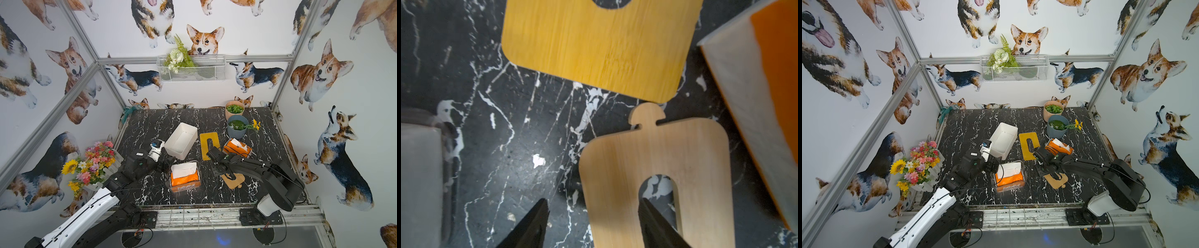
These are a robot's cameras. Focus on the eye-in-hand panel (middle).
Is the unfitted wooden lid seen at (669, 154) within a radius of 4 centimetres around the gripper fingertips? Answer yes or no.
no
